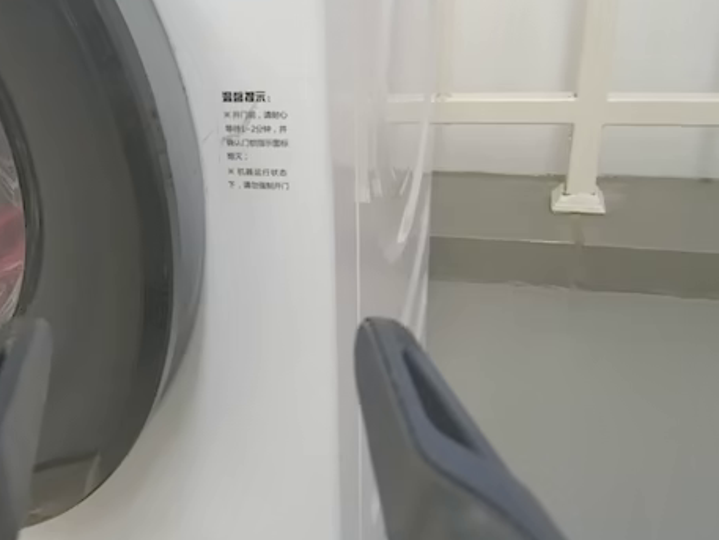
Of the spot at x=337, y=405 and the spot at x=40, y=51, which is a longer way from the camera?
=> the spot at x=337, y=405
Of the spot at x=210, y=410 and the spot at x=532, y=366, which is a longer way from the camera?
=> the spot at x=532, y=366
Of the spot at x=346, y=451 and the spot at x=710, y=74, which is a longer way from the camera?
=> the spot at x=710, y=74
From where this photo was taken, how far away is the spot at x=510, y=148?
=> roughly 43.3 in
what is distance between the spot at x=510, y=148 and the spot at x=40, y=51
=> roughly 35.0 in
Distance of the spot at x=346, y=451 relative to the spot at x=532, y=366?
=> roughly 22.3 in
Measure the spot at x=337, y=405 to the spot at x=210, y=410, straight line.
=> roughly 2.7 in
